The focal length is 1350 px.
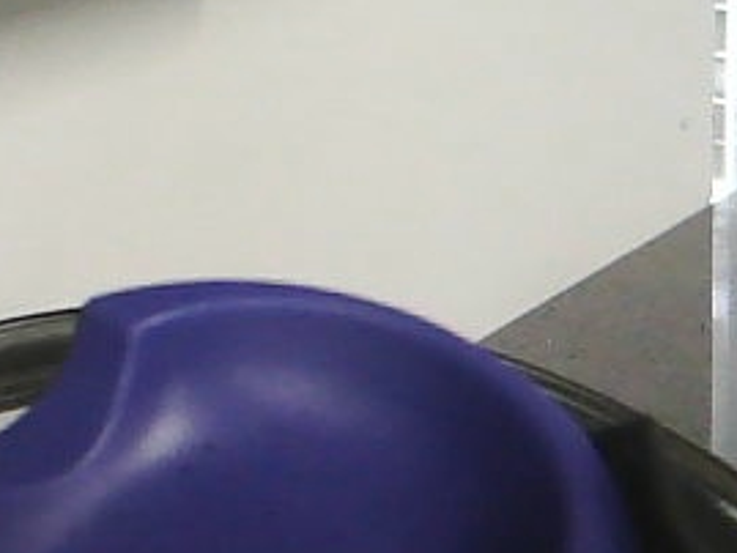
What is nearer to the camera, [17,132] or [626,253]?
[17,132]

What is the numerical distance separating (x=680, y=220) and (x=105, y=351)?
2.795 ft

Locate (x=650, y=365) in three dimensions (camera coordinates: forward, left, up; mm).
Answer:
(755, -150, -46)

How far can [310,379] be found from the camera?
0.318 feet

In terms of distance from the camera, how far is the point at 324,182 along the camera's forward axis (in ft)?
2.189

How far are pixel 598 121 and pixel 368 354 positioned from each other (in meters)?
0.742

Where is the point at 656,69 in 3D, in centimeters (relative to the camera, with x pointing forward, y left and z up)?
(84.8, -17.7, 12.9)

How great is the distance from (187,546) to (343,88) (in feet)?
1.901

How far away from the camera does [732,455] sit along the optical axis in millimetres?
685

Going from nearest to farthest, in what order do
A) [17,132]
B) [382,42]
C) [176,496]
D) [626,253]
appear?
[176,496] → [17,132] → [382,42] → [626,253]

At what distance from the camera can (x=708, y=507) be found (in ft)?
0.286

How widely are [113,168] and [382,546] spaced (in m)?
0.495

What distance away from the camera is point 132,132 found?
57.3cm

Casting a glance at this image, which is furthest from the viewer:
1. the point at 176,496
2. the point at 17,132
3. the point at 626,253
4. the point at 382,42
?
the point at 626,253

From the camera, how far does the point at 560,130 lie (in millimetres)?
796

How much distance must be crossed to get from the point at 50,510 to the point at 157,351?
14 mm

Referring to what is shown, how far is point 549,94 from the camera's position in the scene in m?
0.778

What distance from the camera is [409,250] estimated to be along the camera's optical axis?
72.8 centimetres

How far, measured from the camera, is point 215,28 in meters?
0.588

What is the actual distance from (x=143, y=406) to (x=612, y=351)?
695mm

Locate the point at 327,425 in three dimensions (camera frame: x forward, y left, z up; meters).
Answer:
(0.095, 0.003, -0.010)

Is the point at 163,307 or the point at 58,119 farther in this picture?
the point at 58,119
